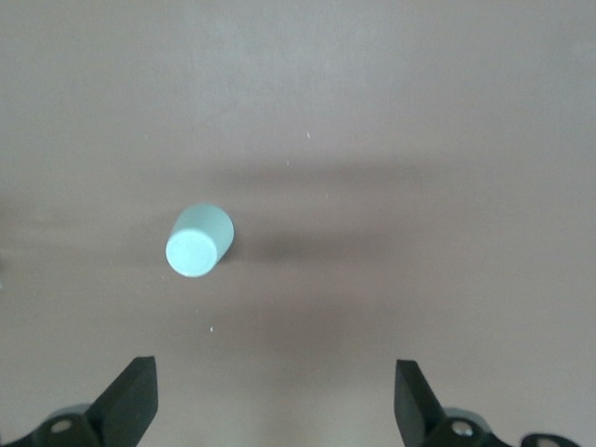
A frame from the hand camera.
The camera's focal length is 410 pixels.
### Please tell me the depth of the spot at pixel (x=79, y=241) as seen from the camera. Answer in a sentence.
In camera coordinates, the spot at pixel (x=79, y=241) has a depth of 53.3 centimetres.

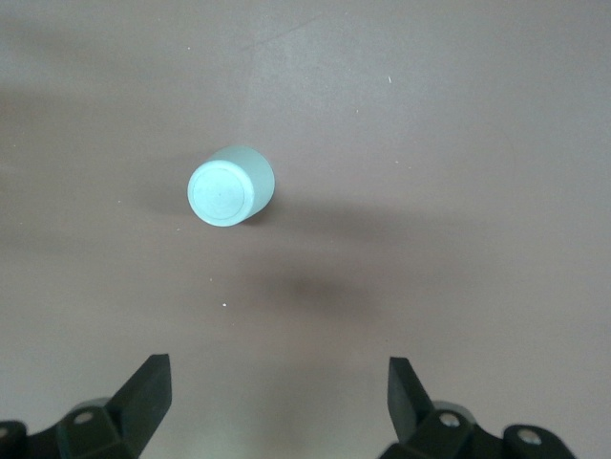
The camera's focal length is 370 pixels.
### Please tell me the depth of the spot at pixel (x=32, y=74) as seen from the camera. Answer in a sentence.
In camera coordinates, the spot at pixel (x=32, y=74) has a depth of 37.0 centimetres.

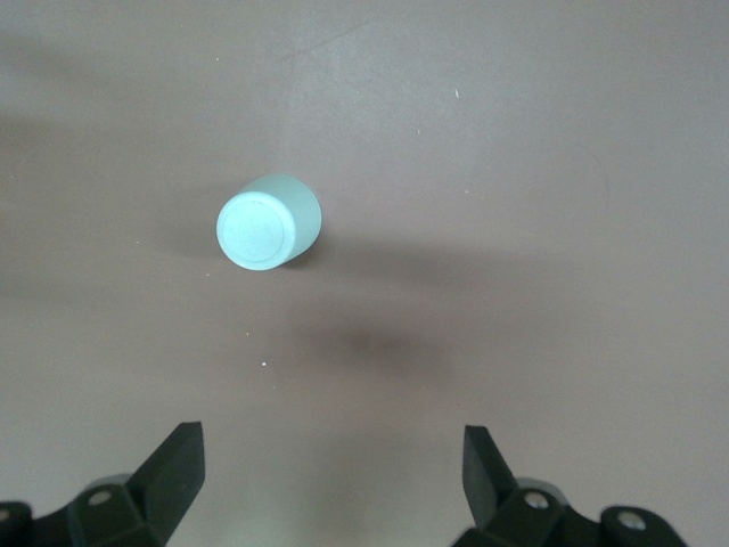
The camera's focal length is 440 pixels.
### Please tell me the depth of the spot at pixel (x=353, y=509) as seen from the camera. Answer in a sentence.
In camera coordinates, the spot at pixel (x=353, y=509) has a depth of 46.8 centimetres.

